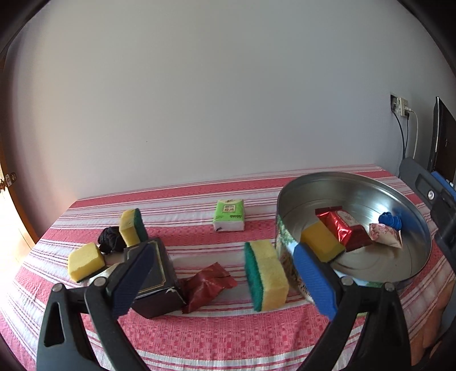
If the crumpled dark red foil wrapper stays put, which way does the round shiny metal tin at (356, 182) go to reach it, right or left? Left
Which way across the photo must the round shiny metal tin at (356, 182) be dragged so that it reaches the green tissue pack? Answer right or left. Left
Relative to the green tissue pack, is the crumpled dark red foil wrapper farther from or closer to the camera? Closer
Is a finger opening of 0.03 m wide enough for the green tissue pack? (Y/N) N
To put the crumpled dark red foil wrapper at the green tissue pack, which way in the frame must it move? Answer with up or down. Up
